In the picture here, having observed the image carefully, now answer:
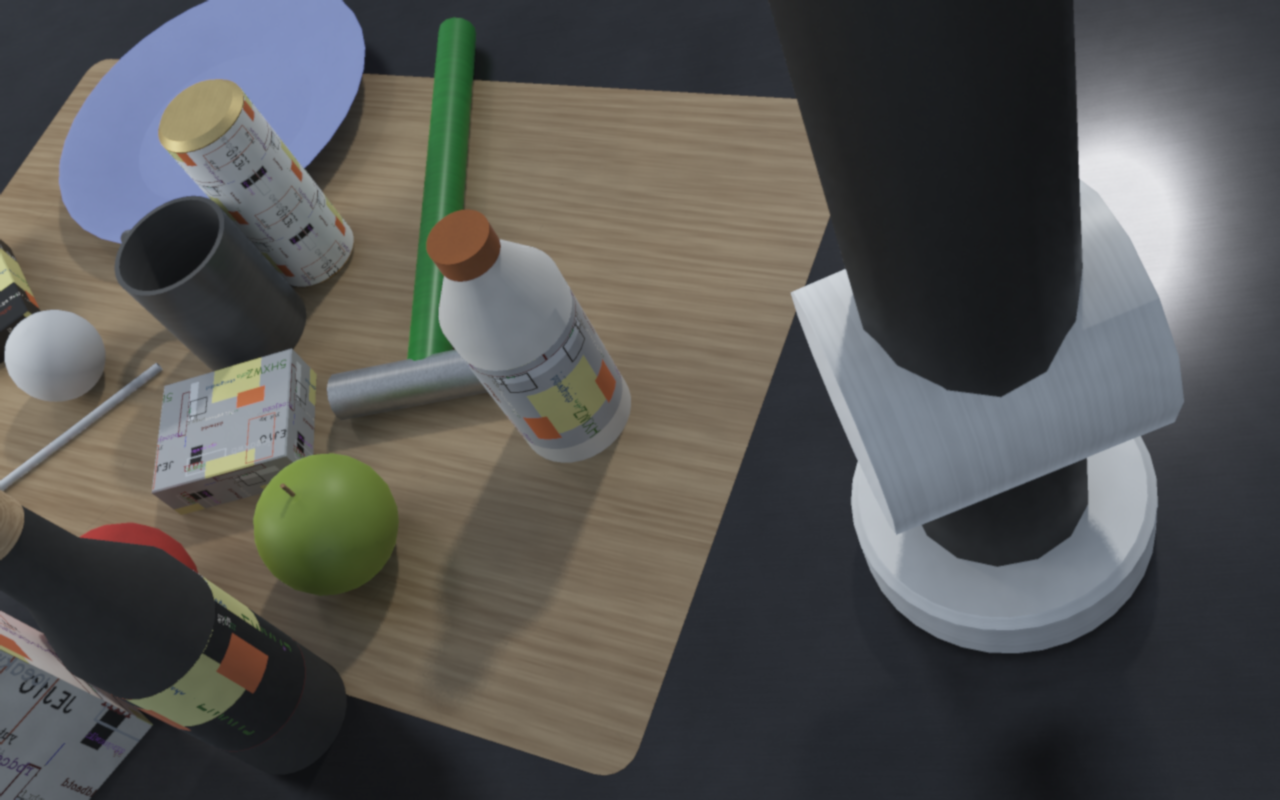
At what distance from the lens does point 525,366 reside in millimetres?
592

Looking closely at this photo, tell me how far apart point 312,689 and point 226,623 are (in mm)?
74

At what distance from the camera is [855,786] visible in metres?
0.538

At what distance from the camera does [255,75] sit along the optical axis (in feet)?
3.015

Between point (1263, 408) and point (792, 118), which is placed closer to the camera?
point (1263, 408)

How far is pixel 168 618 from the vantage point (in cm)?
51.4

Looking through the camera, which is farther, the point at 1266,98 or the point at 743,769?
the point at 1266,98

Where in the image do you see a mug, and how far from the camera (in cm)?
(217, 295), 71.3 cm

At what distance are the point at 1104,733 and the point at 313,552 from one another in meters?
0.366

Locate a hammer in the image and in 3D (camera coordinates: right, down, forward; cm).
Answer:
(441, 197), at (-11.9, -12.1, 76.4)

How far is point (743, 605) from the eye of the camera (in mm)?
596

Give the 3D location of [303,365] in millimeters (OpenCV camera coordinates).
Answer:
(-195, -20, 740)

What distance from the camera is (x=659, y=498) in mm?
639

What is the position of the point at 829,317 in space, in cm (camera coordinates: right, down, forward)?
(6.5, -2.8, 43.5)

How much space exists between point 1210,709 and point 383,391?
0.435 m

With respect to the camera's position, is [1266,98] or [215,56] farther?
[215,56]

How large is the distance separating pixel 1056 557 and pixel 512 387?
0.256 meters

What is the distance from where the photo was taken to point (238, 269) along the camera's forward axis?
71.9 centimetres

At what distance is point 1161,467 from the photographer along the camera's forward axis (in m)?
0.569
